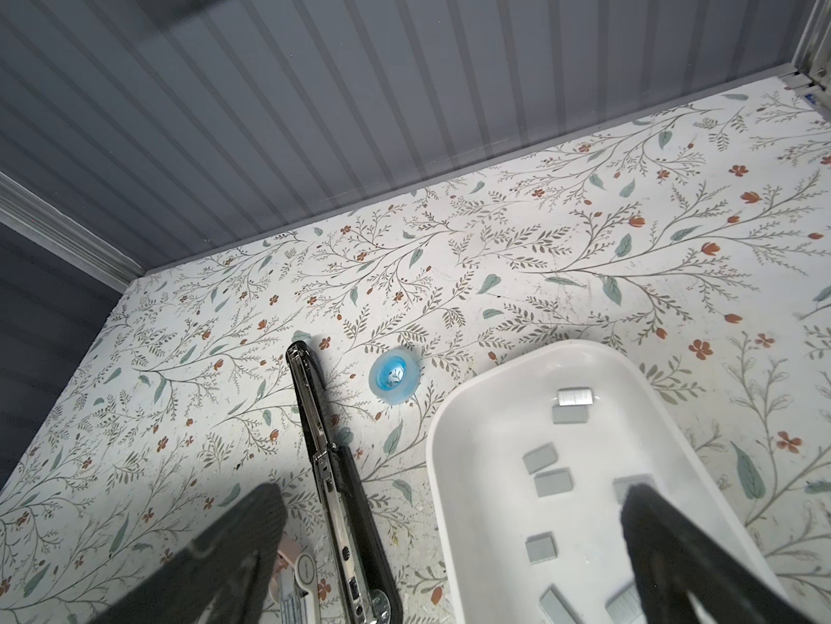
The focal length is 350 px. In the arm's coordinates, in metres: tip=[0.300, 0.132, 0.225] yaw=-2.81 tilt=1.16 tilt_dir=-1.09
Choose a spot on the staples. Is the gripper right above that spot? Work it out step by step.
Staples: pixel (553, 482)
Where the gripper would land: (544, 561)
Offset right in the image: about 0.015 m
Offset up in the image: about 0.048 m
Image right, in the arm's axes = (cos(yaw), sin(yaw)) = (cos(-2.81), sin(-2.81)) = (-0.946, -0.326)
Image up, in the arm's axes = (-sin(yaw), cos(yaw)) = (0.326, -0.946)
Move = offset right * image right + offset up * image up = 0.015 * (-0.946, -0.326) + 0.048 * (0.326, -0.946) = (0.001, -0.050) m
New position = tip + move = (0.300, 0.132) + (0.001, -0.050) = (0.301, 0.082) m
Length of the move = sqrt(0.001^2 + (-0.050)^2) = 0.050 m
Lined up (within 0.02 m)? 0.050 >= 0.02, so no
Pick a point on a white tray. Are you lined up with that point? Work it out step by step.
White tray: pixel (486, 421)
Where the gripper would land: (544, 561)
Offset right in the image: about -0.032 m
Offset up in the image: about 0.094 m
Image right, in the arm's axes = (cos(yaw), sin(yaw)) = (cos(-2.81), sin(-2.81)) = (-0.946, -0.326)
Image up, in the arm's axes = (-sin(yaw), cos(yaw)) = (0.326, -0.946)
Move = offset right * image right + offset up * image up = -0.032 * (-0.946, -0.326) + 0.094 * (0.326, -0.946) = (0.061, -0.078) m
New position = tip + move = (0.300, 0.132) + (0.061, -0.078) = (0.361, 0.054) m
Length of the move = sqrt(0.061^2 + (-0.078)^2) = 0.099 m
Lined up (within 0.02 m)? 0.099 >= 0.02, so no
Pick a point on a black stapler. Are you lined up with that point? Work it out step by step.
Black stapler: pixel (324, 459)
Where the gripper would land: (544, 561)
Offset right in the image: about -0.189 m
Offset up in the image: about 0.079 m
Image right, in the arm's axes = (cos(yaw), sin(yaw)) = (cos(-2.81), sin(-2.81)) = (-0.946, -0.326)
Image up, in the arm's axes = (-sin(yaw), cos(yaw)) = (0.326, -0.946)
Move = offset right * image right + offset up * image up = -0.189 * (-0.946, -0.326) + 0.079 * (0.326, -0.946) = (0.205, -0.013) m
New position = tip + move = (0.300, 0.132) + (0.205, -0.013) = (0.505, 0.119) m
Length of the move = sqrt(0.205^2 + (-0.013)^2) = 0.205 m
Lined up (within 0.02 m)? 0.205 >= 0.02, so no
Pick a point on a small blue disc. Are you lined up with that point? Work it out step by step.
Small blue disc: pixel (394, 375)
Where the gripper would land: (544, 561)
Offset right in the image: about -0.133 m
Offset up in the image: about 0.159 m
Image right, in the arm's axes = (cos(yaw), sin(yaw)) = (cos(-2.81), sin(-2.81)) = (-0.946, -0.326)
Image up, in the arm's axes = (-sin(yaw), cos(yaw)) = (0.326, -0.946)
Move = offset right * image right + offset up * image up = -0.133 * (-0.946, -0.326) + 0.159 * (0.326, -0.946) = (0.178, -0.107) m
New position = tip + move = (0.300, 0.132) + (0.178, -0.107) = (0.478, 0.025) m
Length of the move = sqrt(0.178^2 + (-0.107)^2) = 0.208 m
Lined up (within 0.02 m)? 0.208 >= 0.02, so no
